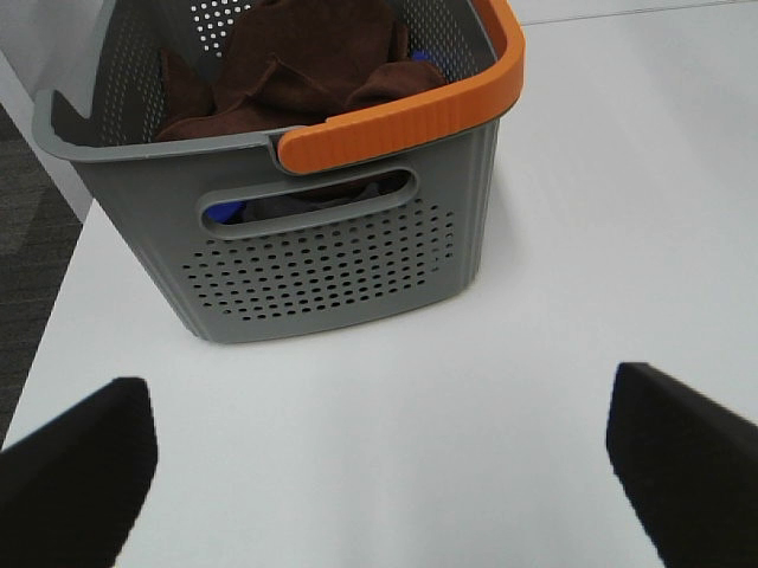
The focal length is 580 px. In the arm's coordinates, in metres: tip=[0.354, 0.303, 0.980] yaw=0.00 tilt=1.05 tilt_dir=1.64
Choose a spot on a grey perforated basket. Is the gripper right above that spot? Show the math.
Grey perforated basket: pixel (321, 271)
Going straight down, the gripper lands: below the image
Gap right in the image ≈ -0.050 m
Gap up in the image ≈ 0.176 m
Image right, in the arm's axes = (cos(yaw), sin(yaw)) = (cos(0.00), sin(0.00)) = (1.000, 0.000)
Image up, in the arm's axes = (-sin(yaw), cos(yaw)) = (0.000, 1.000)
Move = gap right × image right + gap up × image up = -0.050 × (1.000, 0.000) + 0.176 × (0.000, 1.000) = (-0.050, 0.176) m
Goal = tip + move = (0.354, 0.303) + (-0.050, 0.176) = (0.304, 0.479) m
Distance to move = √((-0.050)² + 0.176²) = 0.183 m
Lined up (within 0.02 m)? 0.183 ≥ 0.02, so no
